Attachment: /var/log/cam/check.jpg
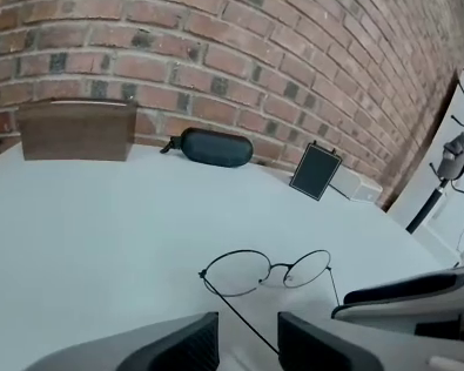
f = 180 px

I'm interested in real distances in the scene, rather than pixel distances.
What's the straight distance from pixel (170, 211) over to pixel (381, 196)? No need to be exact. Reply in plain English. Taking depth into account, pixel (170, 211) and pixel (381, 196) are 134 cm apart.
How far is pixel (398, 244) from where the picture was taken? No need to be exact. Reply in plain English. The distance from the camera to pixel (398, 244) is 36 cm.
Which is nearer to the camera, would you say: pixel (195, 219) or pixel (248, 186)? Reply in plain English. In this photo, of pixel (195, 219) and pixel (248, 186), the one closer to the camera is pixel (195, 219).
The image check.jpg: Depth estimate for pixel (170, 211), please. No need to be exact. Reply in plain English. From where the picture was taken, pixel (170, 211) is about 22 cm away.
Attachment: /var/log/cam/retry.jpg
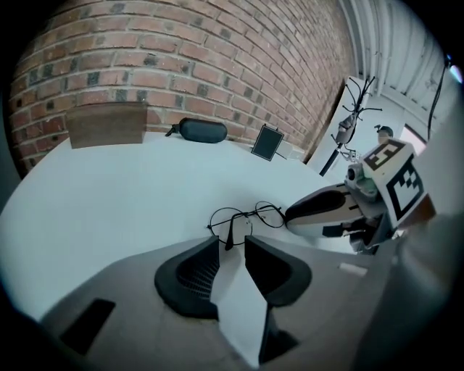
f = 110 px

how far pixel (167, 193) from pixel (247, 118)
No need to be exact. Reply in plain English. Straight-line distance, pixel (167, 193) to pixel (247, 118): 49 cm.
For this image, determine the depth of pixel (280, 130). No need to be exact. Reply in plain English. From where the picture was taken, pixel (280, 130) is about 65 cm away.
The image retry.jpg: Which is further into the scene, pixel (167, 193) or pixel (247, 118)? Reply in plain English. From the camera's viewpoint, the farther of pixel (167, 193) and pixel (247, 118) is pixel (247, 118).
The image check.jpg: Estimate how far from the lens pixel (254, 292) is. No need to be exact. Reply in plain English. Pixel (254, 292) has a depth from the camera of 14 cm.
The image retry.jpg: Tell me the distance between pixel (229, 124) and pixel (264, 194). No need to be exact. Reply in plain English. The distance separating pixel (229, 124) and pixel (264, 194) is roughly 37 cm.
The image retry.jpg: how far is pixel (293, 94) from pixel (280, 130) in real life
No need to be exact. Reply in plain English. The estimated distance from pixel (293, 94) to pixel (280, 130) is 24 cm.
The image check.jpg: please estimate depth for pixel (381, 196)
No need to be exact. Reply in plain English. Pixel (381, 196) has a depth from the camera of 99 cm.
